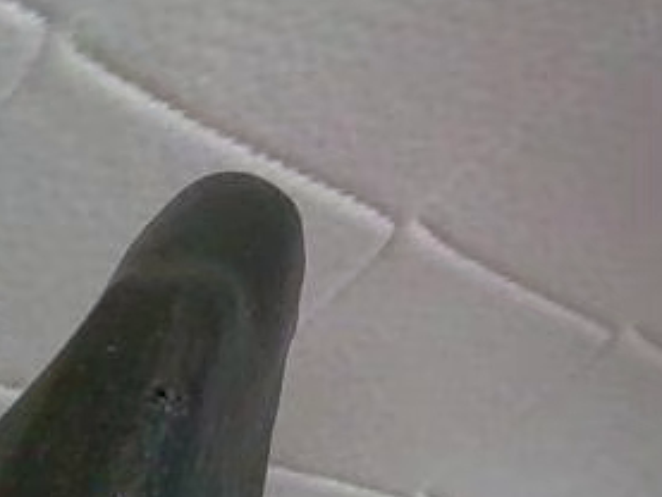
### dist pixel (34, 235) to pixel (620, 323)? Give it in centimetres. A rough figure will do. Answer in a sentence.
Measured point to point, pixel (34, 235) and pixel (620, 323) are 20 centimeters apart.

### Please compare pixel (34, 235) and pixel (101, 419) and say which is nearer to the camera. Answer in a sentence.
Looking at pixel (34, 235) and pixel (101, 419), what sits nearer the lens is pixel (101, 419).

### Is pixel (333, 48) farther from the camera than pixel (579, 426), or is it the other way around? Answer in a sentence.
Of pixel (333, 48) and pixel (579, 426), the one with the larger depth is pixel (579, 426).

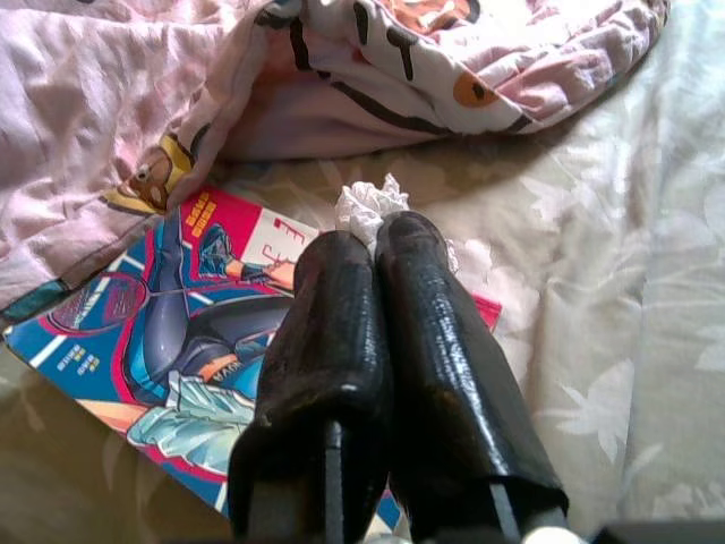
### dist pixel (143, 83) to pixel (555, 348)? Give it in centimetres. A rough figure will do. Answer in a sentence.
Measured point to point, pixel (143, 83) and pixel (555, 348) are 32 centimeters apart.

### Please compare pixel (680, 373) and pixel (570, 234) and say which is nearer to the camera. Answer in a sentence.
Looking at pixel (680, 373) and pixel (570, 234), what sits nearer the lens is pixel (680, 373).

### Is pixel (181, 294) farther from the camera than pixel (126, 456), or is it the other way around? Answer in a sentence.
Of pixel (181, 294) and pixel (126, 456), the one with the larger depth is pixel (181, 294).

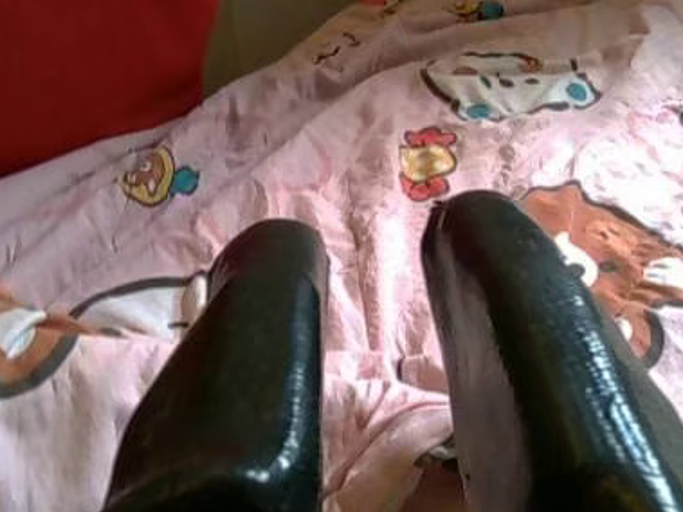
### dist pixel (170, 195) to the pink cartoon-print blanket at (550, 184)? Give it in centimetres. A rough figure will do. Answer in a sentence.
Measured point to point, pixel (170, 195) and the pink cartoon-print blanket at (550, 184) are 37 centimeters apart.

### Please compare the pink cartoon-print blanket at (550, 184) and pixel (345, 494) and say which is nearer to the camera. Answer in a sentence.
Looking at the pink cartoon-print blanket at (550, 184) and pixel (345, 494), what sits nearer the lens is pixel (345, 494).

